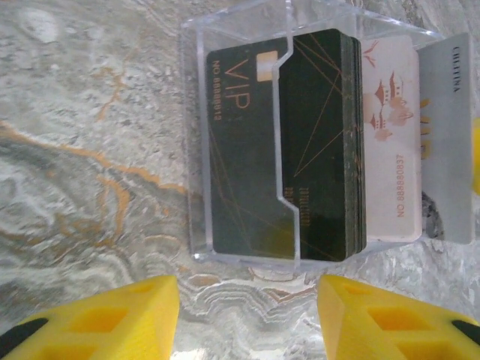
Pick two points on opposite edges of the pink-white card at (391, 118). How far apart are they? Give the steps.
True span ≈ 9.0 cm
Endpoints: (389, 36), (395, 241)
Span in pixels = √((395 - 389)² + (241 - 36)²) = 205 px
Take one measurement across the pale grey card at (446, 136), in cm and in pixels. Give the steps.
True span ≈ 9.1 cm
Endpoints: (444, 39), (449, 240)
Span in pixels = √((449 - 444)² + (240 - 39)²) = 201 px
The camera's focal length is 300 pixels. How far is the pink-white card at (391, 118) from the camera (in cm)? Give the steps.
Depth = focal length × true span / span in pixels = 300 × 9.0 / 205 = 13.2 cm
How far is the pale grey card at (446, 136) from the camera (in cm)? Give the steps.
Depth = focal length × true span / span in pixels = 300 × 9.1 / 201 = 13.6 cm
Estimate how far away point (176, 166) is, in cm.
12.6
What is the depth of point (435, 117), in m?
0.133
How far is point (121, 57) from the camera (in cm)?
11.1
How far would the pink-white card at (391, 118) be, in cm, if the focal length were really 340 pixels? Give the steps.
Depth = focal length × true span / span in pixels = 340 × 9.0 / 205 = 14.9 cm
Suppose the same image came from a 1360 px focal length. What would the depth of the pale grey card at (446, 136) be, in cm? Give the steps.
Depth = focal length × true span / span in pixels = 1360 × 9.1 / 201 = 61.6 cm
